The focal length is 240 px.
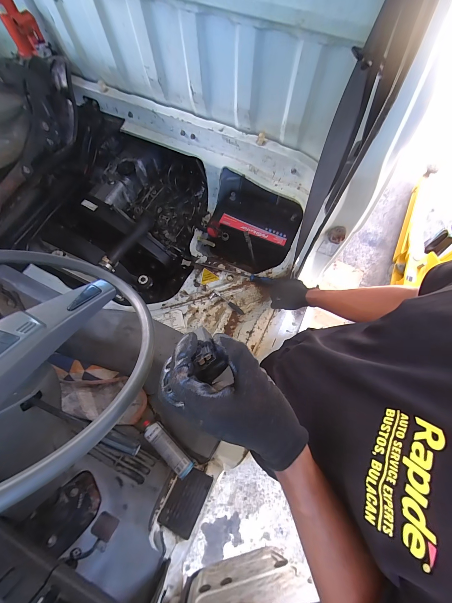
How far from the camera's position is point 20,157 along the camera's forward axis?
1.847 ft

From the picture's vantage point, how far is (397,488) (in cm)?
18.0

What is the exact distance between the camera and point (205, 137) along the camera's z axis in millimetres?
773

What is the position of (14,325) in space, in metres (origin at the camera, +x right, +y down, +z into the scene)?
(-0.282, 0.032, 0.322)

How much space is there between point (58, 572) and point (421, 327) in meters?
0.541

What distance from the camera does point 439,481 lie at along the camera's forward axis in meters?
0.160

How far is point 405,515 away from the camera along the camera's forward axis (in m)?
0.170

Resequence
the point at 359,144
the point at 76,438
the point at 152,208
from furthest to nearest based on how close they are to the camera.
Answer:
the point at 152,208 > the point at 359,144 > the point at 76,438

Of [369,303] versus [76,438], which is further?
[369,303]

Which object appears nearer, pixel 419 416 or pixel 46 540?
pixel 419 416

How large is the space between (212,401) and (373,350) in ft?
0.646

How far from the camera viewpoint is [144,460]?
32.61 inches

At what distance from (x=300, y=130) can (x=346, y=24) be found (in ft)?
0.863

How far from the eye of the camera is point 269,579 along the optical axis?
0.607m

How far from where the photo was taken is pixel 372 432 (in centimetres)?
21.8

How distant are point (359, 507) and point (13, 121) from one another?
2.921ft

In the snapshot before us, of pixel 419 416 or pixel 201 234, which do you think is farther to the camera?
pixel 201 234

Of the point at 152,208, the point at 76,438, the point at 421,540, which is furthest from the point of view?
the point at 152,208

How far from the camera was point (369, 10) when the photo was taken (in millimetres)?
450

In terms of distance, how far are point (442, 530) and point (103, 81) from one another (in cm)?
110.4

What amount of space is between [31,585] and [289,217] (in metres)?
1.013

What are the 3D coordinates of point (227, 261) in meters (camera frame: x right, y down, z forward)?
(0.005, -0.169, 1.026)

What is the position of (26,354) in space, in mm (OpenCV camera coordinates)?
(-253, 67, 307)
